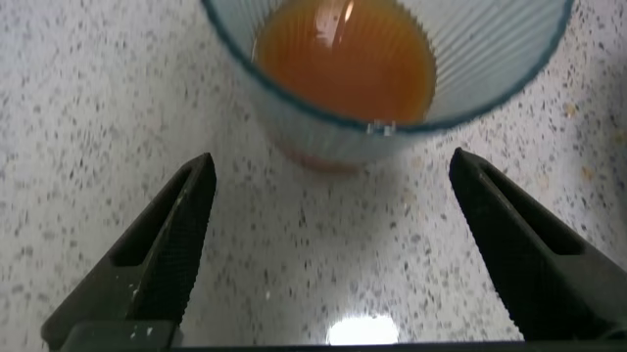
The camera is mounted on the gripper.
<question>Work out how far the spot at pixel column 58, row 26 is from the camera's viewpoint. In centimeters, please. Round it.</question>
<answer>17 cm, roughly.</answer>
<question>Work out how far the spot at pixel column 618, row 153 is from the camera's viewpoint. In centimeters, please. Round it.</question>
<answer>18 cm, roughly.</answer>
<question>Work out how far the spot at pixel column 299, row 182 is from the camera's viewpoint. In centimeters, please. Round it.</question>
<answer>17 cm, roughly.</answer>
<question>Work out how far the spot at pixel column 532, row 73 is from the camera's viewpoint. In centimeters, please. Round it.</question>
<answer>7 cm, roughly.</answer>
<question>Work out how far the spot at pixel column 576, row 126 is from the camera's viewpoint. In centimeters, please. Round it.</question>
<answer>18 cm, roughly.</answer>
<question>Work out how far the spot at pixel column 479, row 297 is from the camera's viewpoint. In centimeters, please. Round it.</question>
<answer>16 cm, roughly.</answer>
